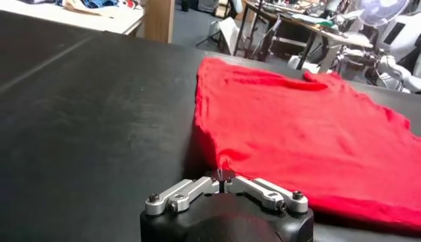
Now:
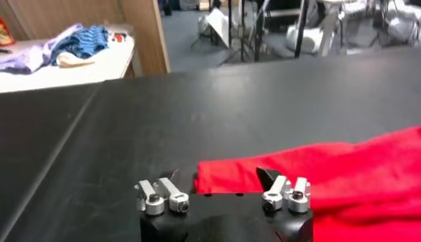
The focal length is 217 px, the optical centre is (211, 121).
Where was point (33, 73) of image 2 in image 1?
[35, 4]
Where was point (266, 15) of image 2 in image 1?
[274, 38]
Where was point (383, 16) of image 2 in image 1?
[374, 66]
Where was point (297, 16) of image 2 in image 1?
[302, 47]
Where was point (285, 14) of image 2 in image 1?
[292, 43]
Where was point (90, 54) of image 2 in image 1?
[97, 6]
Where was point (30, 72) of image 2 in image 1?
[33, 2]
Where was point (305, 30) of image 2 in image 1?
[306, 62]
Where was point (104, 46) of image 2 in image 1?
[114, 4]
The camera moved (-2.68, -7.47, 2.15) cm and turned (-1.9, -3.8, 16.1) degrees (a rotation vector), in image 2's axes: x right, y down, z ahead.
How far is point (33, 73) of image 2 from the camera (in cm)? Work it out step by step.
Same point in image 1: (35, 4)
Lens distortion: small
Corrected for the turn = (35, 4) rotated by (1.9, 3.8, -16.1) degrees = (30, 51)
Parallax in y = 51 − 73 = -22 px
Pixels from centre = 51 − 121 = -70 px
Depth = (focal length × move down − pixels from centre × move ahead) ÷ parallax = (217 × (-7.47) − (-70) × 2.15) ÷ (-22) = (-1620.99 − (-150.5)) ÷ (-22) = -1470.49 ÷ (-22) = 66.8 cm
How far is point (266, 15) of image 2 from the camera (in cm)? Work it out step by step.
Same point in image 1: (274, 38)
Lens distortion: small
Corrected for the turn = (274, 38) rotated by (1.9, 3.8, -16.1) degrees = (263, 11)
Parallax in y = 11 − 15 = -4 px, too small to triangulate
Depth ≈ 368.9 cm
